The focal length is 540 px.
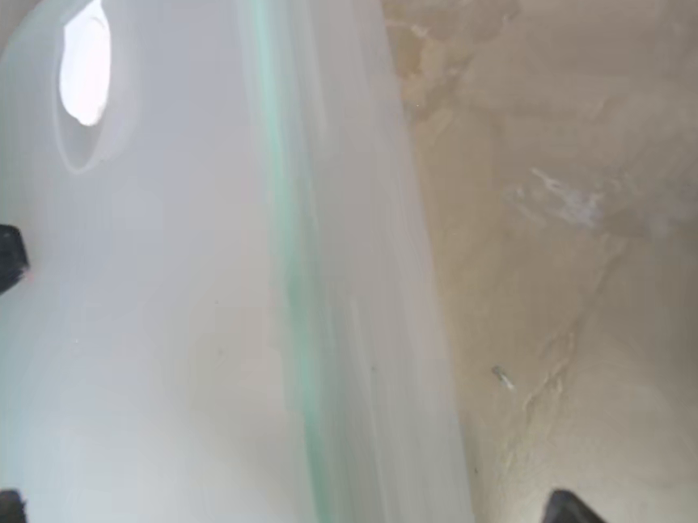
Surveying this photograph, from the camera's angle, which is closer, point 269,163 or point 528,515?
point 269,163

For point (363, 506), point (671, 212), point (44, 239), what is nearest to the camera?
point (363, 506)

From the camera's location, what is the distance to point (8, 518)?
86 millimetres

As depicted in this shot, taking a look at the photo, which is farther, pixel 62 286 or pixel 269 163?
pixel 62 286

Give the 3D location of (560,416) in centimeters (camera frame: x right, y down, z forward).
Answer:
(5.6, 3.9, 16.1)

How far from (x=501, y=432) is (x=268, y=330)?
0.272ft

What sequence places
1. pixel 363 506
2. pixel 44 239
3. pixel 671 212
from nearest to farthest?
pixel 363 506
pixel 671 212
pixel 44 239

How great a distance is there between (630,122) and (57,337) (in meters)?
0.175

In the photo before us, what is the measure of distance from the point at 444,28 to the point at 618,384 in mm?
113

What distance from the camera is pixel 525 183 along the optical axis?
0.552 feet

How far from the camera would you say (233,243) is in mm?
129

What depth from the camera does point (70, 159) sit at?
0.538 ft

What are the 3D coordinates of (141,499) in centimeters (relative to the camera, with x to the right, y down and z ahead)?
(-5.5, 5.8, 14.4)

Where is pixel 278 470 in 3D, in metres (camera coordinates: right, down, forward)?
(-0.016, 0.042, 0.122)

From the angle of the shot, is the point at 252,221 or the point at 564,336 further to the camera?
the point at 564,336

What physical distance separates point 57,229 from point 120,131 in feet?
0.134

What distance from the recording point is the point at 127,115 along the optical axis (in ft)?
0.493

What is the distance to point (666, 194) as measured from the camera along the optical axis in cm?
14.9

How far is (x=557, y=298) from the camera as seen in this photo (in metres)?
0.163

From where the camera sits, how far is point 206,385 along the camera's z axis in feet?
0.439

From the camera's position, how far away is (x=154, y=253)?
14.3 centimetres

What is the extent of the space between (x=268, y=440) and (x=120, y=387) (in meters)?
0.053
